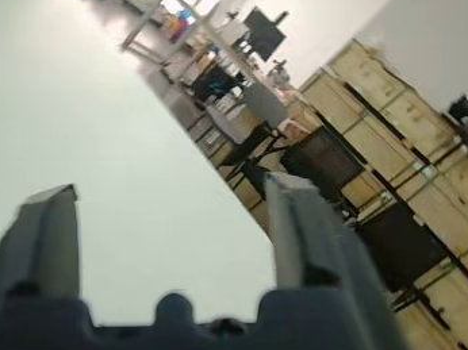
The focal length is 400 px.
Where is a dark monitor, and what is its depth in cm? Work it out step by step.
Position in the image: (405, 250)
Endpoints: (380, 212), (420, 275)
Span in the image = √((420 - 380)² + (275 - 212)²) = 75 px
Actual span ≈ 45.2 cm
Depth = focal length · actual span / span in the image = 400 · 45.2 / 75 = 241.1 cm
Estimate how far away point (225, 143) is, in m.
3.123
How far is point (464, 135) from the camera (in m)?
2.738
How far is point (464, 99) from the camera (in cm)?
272.2
